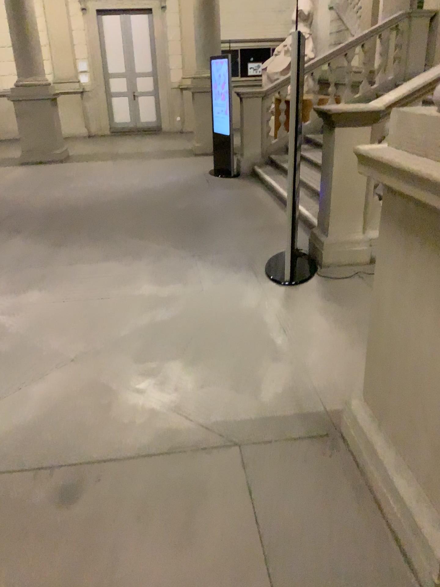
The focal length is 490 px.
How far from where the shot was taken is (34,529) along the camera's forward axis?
187 cm

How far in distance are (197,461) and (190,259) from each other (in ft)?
8.38

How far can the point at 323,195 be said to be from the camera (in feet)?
13.3

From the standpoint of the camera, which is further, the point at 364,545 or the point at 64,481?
the point at 64,481

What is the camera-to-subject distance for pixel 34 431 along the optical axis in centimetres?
239

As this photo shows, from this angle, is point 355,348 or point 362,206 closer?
point 355,348

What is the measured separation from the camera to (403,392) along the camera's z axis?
1.75m

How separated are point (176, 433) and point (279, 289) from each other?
5.80 ft

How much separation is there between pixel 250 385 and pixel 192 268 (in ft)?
5.92

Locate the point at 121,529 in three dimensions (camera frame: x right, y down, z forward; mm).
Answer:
(-371, 922, 1854)

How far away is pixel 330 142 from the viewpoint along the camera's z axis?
3.92 m

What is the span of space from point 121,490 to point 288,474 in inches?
27.7

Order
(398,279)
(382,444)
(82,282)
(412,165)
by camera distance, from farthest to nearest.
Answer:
(82,282) > (382,444) > (398,279) > (412,165)

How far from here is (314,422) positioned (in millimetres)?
2357

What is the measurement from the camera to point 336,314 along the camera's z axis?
340 centimetres

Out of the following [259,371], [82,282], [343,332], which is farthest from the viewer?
[82,282]

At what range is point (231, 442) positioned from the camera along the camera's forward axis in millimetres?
2262

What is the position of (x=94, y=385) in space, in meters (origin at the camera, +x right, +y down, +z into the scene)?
(-0.70, 0.55, 2.73)

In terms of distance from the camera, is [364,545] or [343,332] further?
[343,332]

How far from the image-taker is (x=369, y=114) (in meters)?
3.68

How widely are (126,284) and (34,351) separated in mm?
1085

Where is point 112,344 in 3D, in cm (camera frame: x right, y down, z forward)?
(-69, 37, 315)

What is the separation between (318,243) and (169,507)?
292 cm
